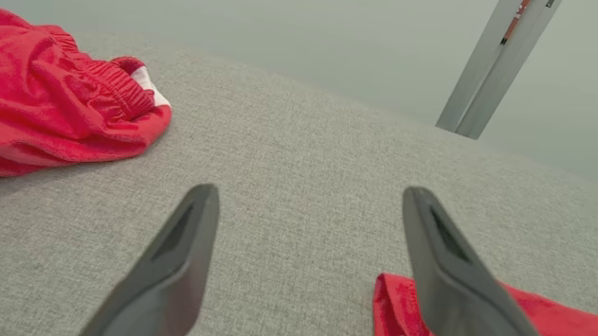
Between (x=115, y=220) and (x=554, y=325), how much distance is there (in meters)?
0.229

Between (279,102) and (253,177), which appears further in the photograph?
(279,102)

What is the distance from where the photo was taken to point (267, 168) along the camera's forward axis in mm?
299

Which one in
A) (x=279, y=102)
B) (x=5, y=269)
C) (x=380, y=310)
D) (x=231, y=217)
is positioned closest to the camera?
(x=5, y=269)

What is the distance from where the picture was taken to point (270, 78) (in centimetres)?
43.5

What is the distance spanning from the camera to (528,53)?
68.9cm

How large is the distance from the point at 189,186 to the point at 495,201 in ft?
0.733

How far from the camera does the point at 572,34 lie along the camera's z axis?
667 millimetres

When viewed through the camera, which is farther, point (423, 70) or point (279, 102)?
point (423, 70)

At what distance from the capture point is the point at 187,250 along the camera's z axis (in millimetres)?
84

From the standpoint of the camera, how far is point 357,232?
0.887 ft

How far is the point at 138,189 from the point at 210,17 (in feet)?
1.746

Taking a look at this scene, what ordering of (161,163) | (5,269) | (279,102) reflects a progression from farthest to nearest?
1. (279,102)
2. (161,163)
3. (5,269)

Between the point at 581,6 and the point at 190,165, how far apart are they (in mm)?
630

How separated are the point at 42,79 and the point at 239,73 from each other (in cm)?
19.3

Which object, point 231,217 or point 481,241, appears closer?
point 231,217

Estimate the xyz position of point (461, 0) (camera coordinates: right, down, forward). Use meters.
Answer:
(0.231, -0.240, 0.662)

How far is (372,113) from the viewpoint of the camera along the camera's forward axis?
429 mm

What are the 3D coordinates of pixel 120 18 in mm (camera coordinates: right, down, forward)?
(-286, -241, 740)

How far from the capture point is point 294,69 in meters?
0.747

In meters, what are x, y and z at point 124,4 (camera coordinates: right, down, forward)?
(-0.275, -0.260, 0.728)

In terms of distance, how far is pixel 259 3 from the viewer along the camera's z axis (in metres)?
0.702

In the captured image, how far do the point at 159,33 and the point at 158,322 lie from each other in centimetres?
74.3
